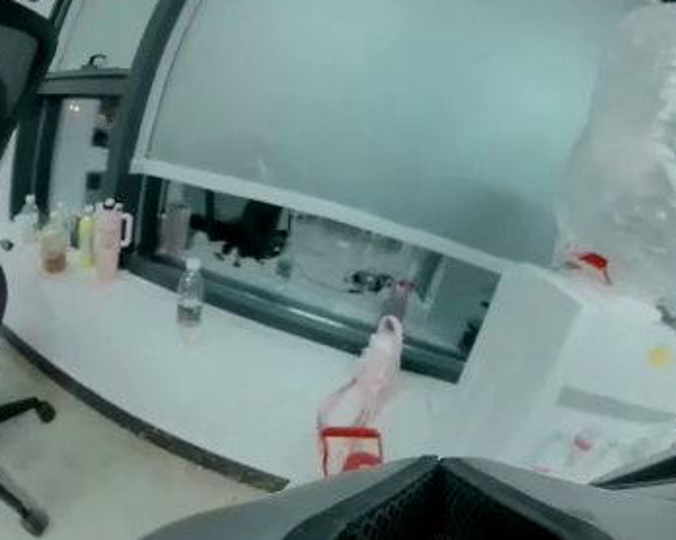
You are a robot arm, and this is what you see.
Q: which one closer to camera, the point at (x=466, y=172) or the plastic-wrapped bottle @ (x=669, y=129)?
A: The plastic-wrapped bottle @ (x=669, y=129).
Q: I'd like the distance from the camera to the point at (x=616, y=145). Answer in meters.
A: Approx. 0.258 meters.
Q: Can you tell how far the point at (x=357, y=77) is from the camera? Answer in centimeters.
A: Approx. 83.3 centimeters.
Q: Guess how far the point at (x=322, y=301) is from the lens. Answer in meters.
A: Approx. 1.099 meters.
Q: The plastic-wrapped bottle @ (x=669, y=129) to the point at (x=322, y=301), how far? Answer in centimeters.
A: Approx. 104.4 centimeters.
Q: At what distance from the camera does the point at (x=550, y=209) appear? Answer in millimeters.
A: Approx. 745 millimeters.
